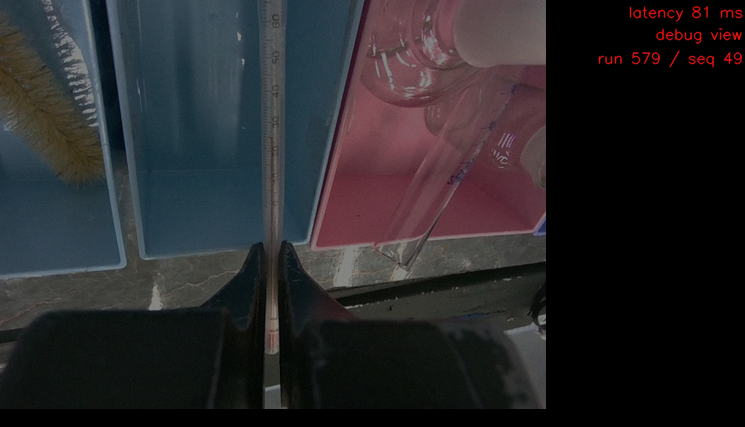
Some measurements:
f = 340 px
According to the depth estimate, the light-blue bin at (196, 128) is 7.1 inches from the camera.
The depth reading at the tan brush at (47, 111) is 5.2 inches.
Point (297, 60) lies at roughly 5.7 inches from the camera.
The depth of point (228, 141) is 7.5 inches.
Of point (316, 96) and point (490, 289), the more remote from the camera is point (490, 289).
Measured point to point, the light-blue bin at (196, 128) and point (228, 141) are 0.8 inches apart.
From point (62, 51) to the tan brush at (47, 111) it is 1.3 inches.
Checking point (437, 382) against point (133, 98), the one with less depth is point (437, 382).
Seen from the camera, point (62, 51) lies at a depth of 5.7 inches.
